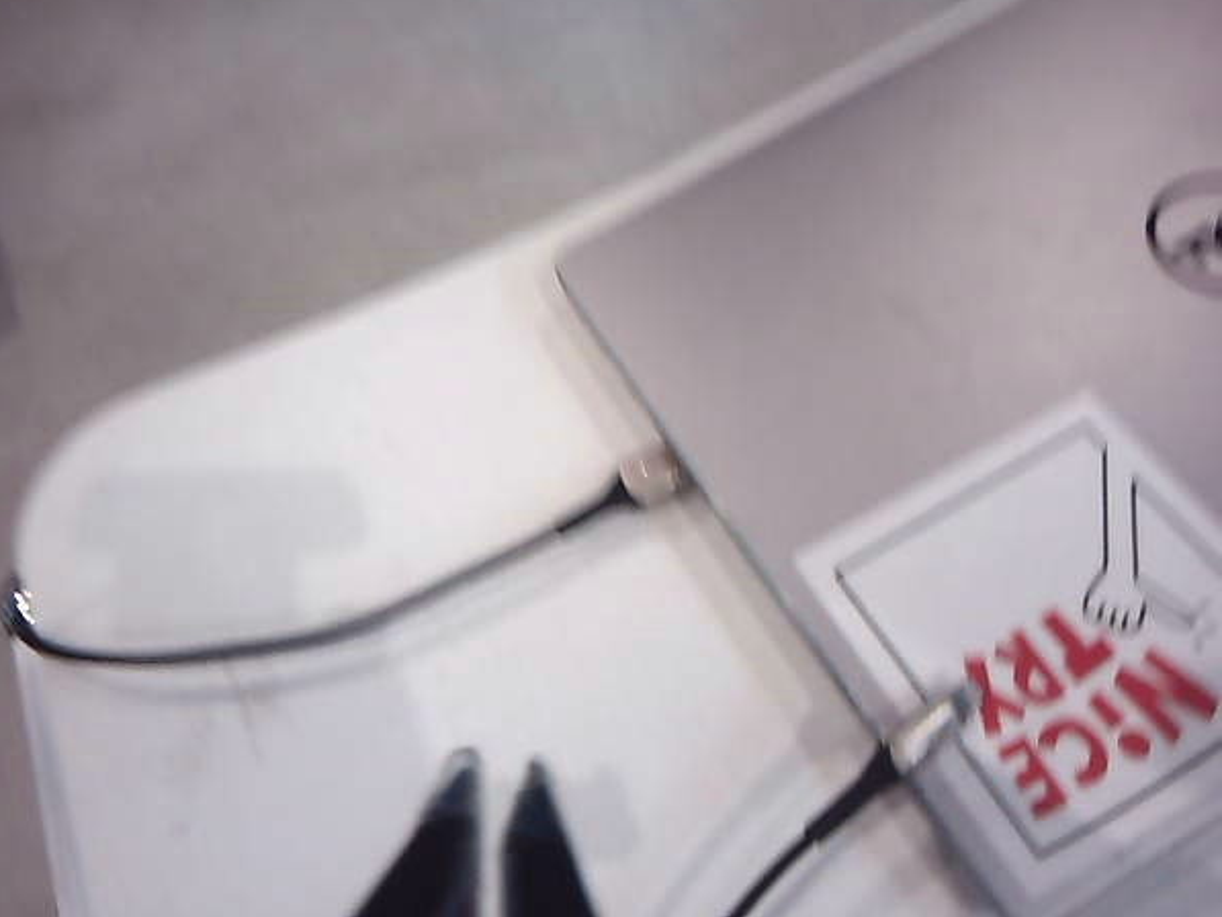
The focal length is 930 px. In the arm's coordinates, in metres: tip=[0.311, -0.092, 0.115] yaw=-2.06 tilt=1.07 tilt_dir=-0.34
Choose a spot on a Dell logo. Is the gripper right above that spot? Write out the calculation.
Dell logo: at (1184, 224)
Going straight down, the gripper lands at: (695, 915)
Error right in the picture ≈ 0.147 m
Error up in the picture ≈ 0.177 m
Picture right, in the arm's axes = (cos(yaw), sin(yaw)) = (cos(-2.06), sin(-2.06)) = (-0.470, -0.883)
Picture up, in the arm's axes = (-sin(yaw), cos(yaw)) = (0.883, -0.470)
Move = error right × picture right + error up × picture up = 0.147 × (-0.470, -0.883) + 0.177 × (0.883, -0.470) = (0.087, -0.213) m
New position = tip + move = (0.311, -0.092) + (0.087, -0.213) = (0.398, -0.305) m
Distance to move = √(0.087² + (-0.213)²) = 0.230 m
Lined up (within 0.02 m)? 0.230 ≥ 0.02, so no
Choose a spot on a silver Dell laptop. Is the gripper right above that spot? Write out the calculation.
Silver Dell laptop: at (920, 334)
Going straight down, the gripper lands at: (695, 915)
Error right in the picture ≈ 0.071 m
Error up in the picture ≈ 0.148 m
Picture right, in the arm's axes = (cos(yaw), sin(yaw)) = (cos(-2.06), sin(-2.06)) = (-0.470, -0.883)
Picture up, in the arm's axes = (-sin(yaw), cos(yaw)) = (0.883, -0.470)
Move = error right × picture right + error up × picture up = 0.071 × (-0.470, -0.883) + 0.148 × (0.883, -0.470) = (0.097, -0.132) m
New position = tip + move = (0.311, -0.092) + (0.097, -0.132) = (0.408, -0.224) m
Distance to move = √(0.097² + (-0.132)²) = 0.164 m
Lined up (within 0.02 m)? 0.164 ≥ 0.02, so no
